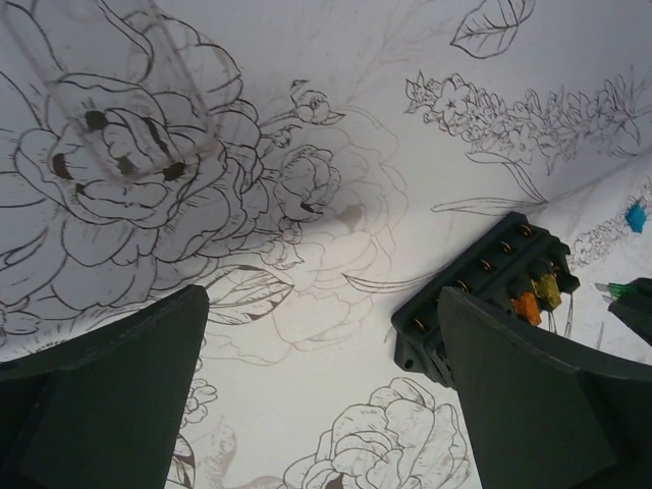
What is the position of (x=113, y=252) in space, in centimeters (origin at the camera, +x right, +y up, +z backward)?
(-7.8, -0.2, -14.6)

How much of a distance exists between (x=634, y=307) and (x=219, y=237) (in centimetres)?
18.3

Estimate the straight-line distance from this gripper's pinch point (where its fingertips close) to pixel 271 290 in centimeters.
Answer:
3.2

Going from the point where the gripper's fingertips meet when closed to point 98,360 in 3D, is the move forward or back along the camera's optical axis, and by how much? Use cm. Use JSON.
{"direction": "back", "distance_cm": 7.0}

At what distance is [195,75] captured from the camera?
0.141 metres

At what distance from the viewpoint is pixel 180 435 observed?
176mm

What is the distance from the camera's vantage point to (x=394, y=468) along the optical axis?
0.240 meters

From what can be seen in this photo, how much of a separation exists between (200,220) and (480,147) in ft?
0.464

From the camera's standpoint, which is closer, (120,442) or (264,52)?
(120,442)

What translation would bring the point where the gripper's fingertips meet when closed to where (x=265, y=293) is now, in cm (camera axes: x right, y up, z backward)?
(-2.1, -0.3, -2.5)

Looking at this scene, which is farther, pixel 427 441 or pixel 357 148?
pixel 427 441

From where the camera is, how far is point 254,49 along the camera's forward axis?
0.482ft

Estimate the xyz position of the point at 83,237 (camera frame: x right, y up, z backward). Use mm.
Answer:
(-86, 3, -140)

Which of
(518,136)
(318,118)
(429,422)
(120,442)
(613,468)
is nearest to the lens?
(613,468)

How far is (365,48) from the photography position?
0.538ft

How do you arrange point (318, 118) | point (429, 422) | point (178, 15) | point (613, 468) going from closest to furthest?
point (613, 468) → point (178, 15) → point (318, 118) → point (429, 422)

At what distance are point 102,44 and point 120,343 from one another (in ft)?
0.326

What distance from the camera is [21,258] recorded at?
0.134 m

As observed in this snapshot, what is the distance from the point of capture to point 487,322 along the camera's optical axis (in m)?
0.106

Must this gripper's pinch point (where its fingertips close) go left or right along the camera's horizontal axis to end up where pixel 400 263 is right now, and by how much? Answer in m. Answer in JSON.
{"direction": "right", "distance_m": 0.043}

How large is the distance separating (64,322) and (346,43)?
152mm

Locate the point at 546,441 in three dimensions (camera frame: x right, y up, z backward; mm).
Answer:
(44, -39, -78)

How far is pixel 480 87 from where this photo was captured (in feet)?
0.630

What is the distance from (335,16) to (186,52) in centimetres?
6.0

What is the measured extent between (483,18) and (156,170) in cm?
16.0

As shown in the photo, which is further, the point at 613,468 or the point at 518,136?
the point at 518,136

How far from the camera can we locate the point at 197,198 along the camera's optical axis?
0.501 feet
